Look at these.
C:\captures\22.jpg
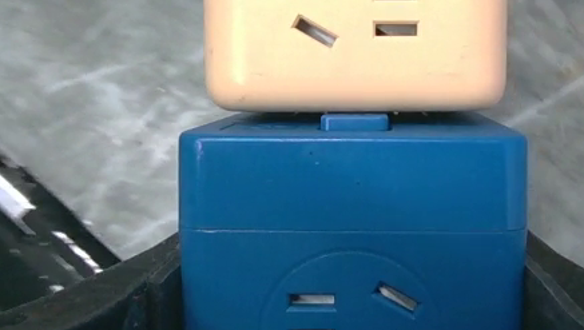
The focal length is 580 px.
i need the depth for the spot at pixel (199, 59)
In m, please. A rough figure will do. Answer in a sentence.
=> In this image, the depth of the spot at pixel (199, 59) is roughly 0.25 metres.
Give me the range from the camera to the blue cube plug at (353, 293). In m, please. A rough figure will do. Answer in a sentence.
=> In this image, the depth of the blue cube plug at (353, 293) is roughly 0.10 metres.
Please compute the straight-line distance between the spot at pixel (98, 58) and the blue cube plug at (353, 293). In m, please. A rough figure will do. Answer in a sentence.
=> In the real scene, the spot at pixel (98, 58) and the blue cube plug at (353, 293) are separated by 0.19 metres, point to point.
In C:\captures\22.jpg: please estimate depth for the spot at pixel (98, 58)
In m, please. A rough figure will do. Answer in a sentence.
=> The spot at pixel (98, 58) lies at roughly 0.26 metres from the camera.
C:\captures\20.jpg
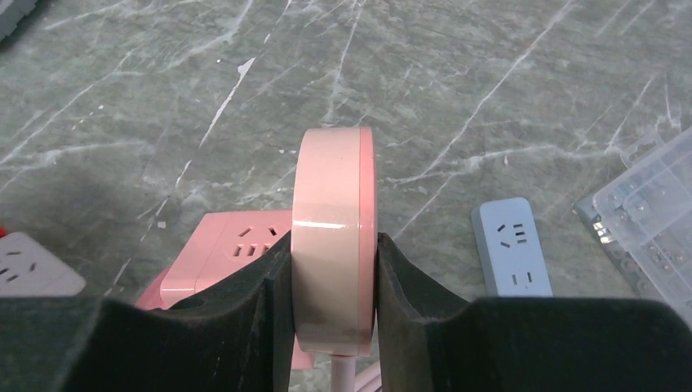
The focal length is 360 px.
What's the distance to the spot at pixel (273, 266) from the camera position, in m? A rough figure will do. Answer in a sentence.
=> The estimated depth of the spot at pixel (273, 266) from the camera is 0.10 metres.
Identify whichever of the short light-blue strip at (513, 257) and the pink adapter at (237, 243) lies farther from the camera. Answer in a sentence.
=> Between the short light-blue strip at (513, 257) and the pink adapter at (237, 243), the object deeper in the scene is the short light-blue strip.
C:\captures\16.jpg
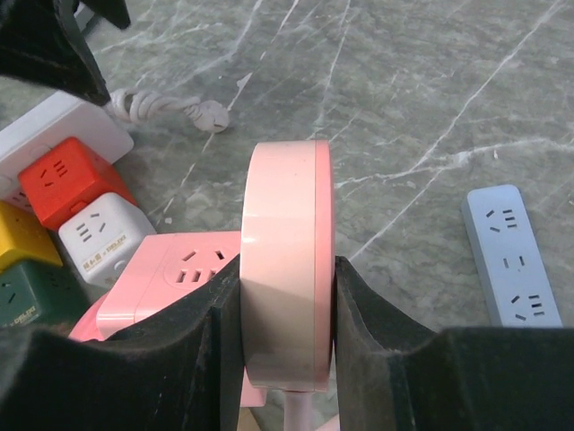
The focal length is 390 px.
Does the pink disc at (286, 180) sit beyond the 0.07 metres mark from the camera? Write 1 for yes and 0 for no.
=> 1
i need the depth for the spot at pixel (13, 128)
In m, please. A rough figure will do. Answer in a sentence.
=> The image puts the spot at pixel (13, 128) at a depth of 0.33 metres.
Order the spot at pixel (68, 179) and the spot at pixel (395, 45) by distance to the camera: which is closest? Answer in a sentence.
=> Looking at the spot at pixel (68, 179) and the spot at pixel (395, 45), the camera sits closer to the spot at pixel (68, 179).
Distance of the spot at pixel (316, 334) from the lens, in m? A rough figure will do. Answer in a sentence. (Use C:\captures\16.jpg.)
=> From where the picture was taken, the spot at pixel (316, 334) is about 0.12 metres away.
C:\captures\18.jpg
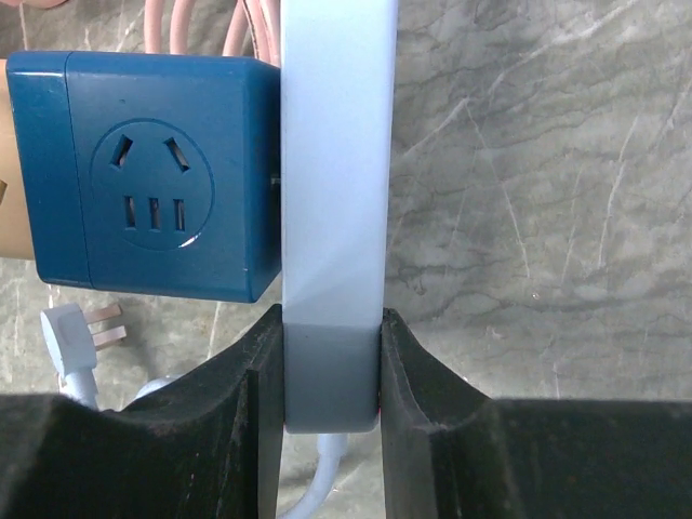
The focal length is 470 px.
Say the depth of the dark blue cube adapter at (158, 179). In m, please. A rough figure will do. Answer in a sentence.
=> The dark blue cube adapter at (158, 179) is at a depth of 0.11 metres.
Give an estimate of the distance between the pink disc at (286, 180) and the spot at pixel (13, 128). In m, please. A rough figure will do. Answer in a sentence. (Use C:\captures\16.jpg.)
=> The distance from the pink disc at (286, 180) to the spot at pixel (13, 128) is 0.31 metres.
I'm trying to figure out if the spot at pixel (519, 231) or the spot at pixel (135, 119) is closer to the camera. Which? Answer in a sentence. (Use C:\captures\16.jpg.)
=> Measured from the camera, the closer of the spot at pixel (519, 231) and the spot at pixel (135, 119) is the spot at pixel (519, 231).
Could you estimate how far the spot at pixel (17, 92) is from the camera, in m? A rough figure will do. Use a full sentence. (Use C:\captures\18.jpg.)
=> The camera's distance to the spot at pixel (17, 92) comes out to 0.11 metres.
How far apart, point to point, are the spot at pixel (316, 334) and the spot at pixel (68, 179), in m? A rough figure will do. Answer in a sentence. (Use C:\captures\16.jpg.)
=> The segment joining the spot at pixel (316, 334) and the spot at pixel (68, 179) has a length of 0.29 metres.
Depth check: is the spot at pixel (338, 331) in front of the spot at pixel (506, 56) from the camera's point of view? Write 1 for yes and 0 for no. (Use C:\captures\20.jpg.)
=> 1
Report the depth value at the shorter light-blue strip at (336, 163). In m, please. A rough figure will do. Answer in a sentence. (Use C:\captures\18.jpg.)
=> The shorter light-blue strip at (336, 163) has a depth from the camera of 0.11 metres.
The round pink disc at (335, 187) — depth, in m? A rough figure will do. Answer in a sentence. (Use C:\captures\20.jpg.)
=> The depth of the round pink disc at (335, 187) is 0.12 metres.
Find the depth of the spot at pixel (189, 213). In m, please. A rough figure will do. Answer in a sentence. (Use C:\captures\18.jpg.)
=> The z-distance from the camera to the spot at pixel (189, 213) is 0.11 metres.
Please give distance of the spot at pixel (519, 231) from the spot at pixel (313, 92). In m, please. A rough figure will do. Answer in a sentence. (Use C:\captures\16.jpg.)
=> Going straight from the spot at pixel (519, 231) to the spot at pixel (313, 92) covers 0.23 metres.
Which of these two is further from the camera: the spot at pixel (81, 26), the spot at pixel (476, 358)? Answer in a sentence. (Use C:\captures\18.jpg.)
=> Of the spot at pixel (81, 26) and the spot at pixel (476, 358), the one farther from the camera is the spot at pixel (81, 26).
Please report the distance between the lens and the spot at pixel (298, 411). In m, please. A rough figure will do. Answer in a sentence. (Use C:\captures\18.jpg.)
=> The range from the camera to the spot at pixel (298, 411) is 0.13 metres.
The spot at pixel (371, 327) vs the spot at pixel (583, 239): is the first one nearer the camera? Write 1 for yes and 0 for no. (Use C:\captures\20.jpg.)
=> 1
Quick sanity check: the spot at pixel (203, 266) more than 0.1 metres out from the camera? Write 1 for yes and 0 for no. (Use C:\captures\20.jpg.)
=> 1
